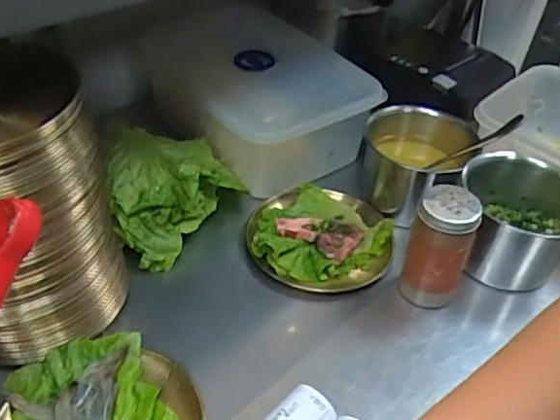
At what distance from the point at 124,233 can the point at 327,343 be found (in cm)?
24.4

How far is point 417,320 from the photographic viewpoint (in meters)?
0.603

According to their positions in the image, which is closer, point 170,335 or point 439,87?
point 170,335

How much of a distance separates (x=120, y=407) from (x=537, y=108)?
64.4 centimetres

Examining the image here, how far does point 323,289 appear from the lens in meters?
0.622

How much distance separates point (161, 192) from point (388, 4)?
23.47 inches

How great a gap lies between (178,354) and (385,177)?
1.098ft

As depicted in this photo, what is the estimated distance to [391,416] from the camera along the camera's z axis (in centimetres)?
51.8

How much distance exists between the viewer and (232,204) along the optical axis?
28.91 inches

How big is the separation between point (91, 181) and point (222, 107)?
208 millimetres

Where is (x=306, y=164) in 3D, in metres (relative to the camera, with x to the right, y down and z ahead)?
(0.036, -0.061, 0.789)

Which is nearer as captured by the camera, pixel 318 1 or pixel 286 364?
pixel 286 364

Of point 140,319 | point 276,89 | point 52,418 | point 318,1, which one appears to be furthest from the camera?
point 318,1

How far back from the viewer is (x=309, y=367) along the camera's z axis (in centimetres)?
55.1

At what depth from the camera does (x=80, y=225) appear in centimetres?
53.2

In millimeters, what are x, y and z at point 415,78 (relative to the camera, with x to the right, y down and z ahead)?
(182, -177, 783)

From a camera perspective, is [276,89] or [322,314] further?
[276,89]

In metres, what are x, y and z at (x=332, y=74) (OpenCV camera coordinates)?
(0.074, -0.193, 0.833)

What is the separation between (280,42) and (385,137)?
0.216 m

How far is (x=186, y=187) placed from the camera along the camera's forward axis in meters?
0.660

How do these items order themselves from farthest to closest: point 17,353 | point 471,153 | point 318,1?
point 318,1 > point 471,153 > point 17,353

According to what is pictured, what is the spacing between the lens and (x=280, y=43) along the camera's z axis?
0.841 metres

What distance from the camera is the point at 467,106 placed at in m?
0.777
